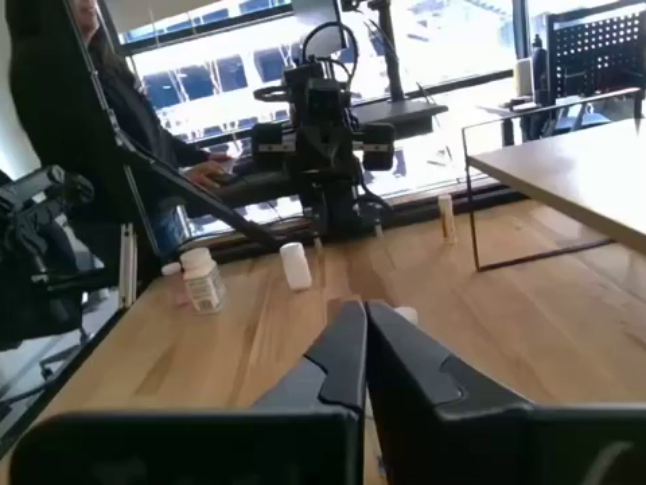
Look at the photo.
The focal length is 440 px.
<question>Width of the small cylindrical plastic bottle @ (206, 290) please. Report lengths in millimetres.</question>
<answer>Maybe 44 mm.</answer>
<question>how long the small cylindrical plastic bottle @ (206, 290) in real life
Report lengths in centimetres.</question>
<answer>About 9.0 cm, I think.</answer>
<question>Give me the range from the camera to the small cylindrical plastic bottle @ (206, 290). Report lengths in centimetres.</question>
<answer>It's roughly 58.5 cm from the lens.</answer>
